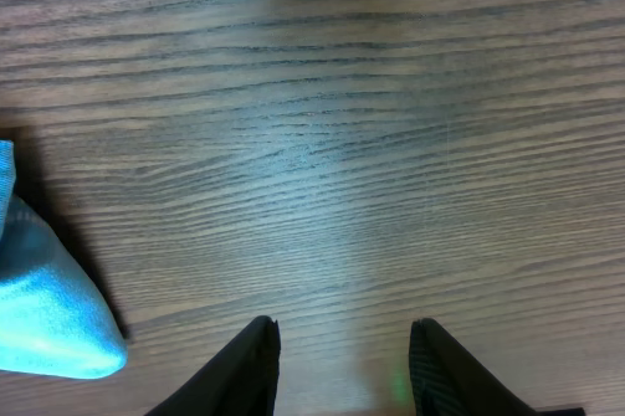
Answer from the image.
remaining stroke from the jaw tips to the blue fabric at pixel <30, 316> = 6.6 cm.
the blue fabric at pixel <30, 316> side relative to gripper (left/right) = Left.
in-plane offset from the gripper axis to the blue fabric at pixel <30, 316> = Left: 14.0 cm and down: 5.4 cm.
